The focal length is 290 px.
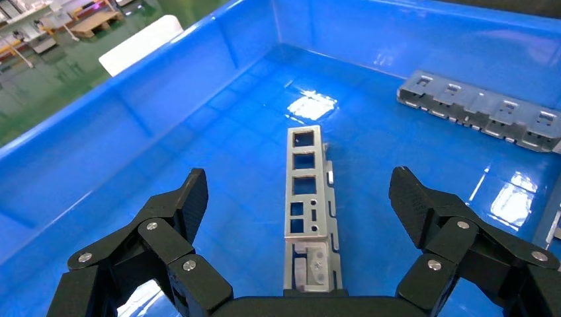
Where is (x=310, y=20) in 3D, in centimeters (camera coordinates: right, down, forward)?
(3.1, -15.0, 30.1)

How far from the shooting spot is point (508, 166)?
0.204m

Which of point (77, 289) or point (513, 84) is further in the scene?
point (513, 84)

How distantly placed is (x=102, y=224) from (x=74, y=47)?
4181 mm

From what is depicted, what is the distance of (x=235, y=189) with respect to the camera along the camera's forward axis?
0.231 metres

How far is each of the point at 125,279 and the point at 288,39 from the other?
0.308 meters

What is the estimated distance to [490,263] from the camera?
98mm

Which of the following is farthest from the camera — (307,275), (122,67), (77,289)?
(122,67)

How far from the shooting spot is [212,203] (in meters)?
0.227

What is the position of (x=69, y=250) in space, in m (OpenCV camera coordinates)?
(-0.165, 0.069, 0.222)

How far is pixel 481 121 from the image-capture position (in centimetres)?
22.0

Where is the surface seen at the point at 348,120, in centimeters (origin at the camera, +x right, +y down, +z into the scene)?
(5.9, -3.7, 25.5)

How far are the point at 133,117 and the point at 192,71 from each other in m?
0.071

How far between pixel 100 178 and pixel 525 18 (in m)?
0.353

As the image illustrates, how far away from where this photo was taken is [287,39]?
338 mm

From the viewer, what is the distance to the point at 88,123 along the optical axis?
0.755ft

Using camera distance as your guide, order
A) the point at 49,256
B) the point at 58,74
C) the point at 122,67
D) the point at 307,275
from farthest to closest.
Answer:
1. the point at 58,74
2. the point at 122,67
3. the point at 49,256
4. the point at 307,275

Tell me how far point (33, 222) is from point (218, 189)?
0.493 feet

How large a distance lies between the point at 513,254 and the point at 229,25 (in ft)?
0.947

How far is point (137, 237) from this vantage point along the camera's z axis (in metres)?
0.109

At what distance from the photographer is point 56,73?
3.094 metres

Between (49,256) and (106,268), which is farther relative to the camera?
(49,256)
